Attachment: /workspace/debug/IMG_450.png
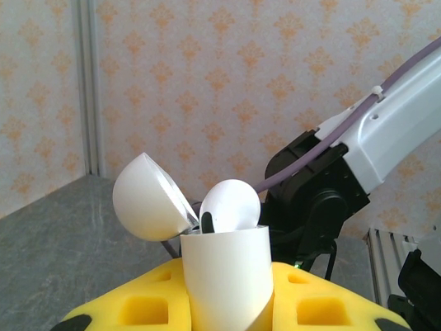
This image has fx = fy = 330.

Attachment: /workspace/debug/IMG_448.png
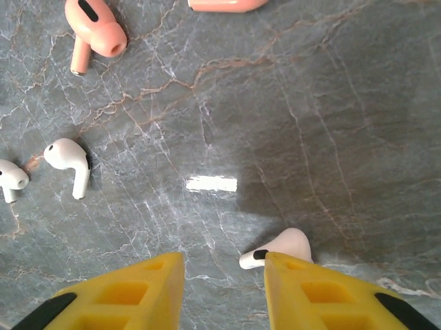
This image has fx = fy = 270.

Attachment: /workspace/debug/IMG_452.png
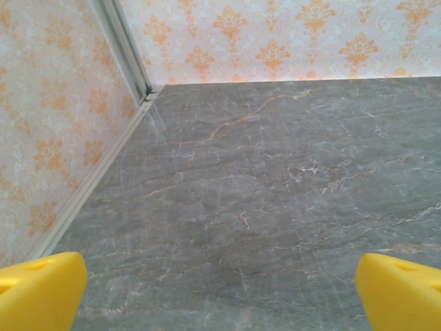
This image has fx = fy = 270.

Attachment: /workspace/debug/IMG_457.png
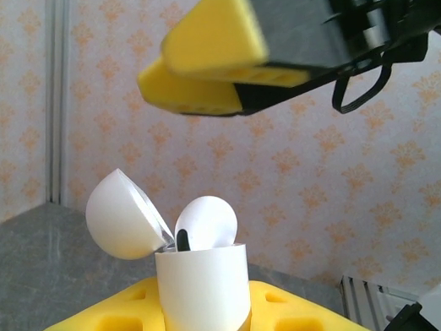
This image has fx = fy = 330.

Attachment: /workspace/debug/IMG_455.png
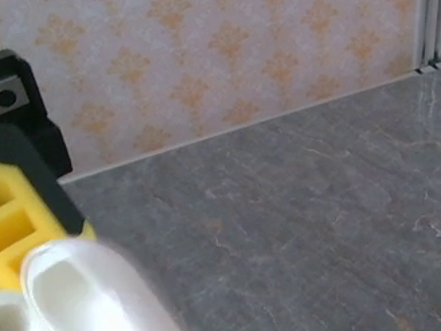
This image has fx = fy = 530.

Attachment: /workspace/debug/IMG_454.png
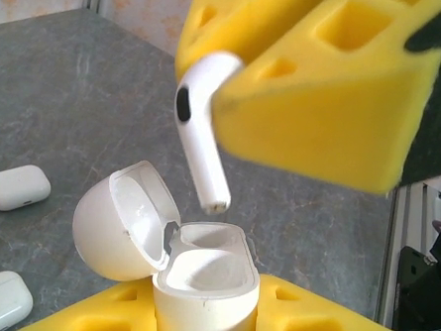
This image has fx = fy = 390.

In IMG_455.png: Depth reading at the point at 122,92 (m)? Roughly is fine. 0.77 m
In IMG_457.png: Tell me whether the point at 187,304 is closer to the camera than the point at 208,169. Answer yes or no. yes
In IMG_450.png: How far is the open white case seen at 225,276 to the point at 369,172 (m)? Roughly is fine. 0.22 m
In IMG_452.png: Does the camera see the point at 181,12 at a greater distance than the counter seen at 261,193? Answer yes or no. yes
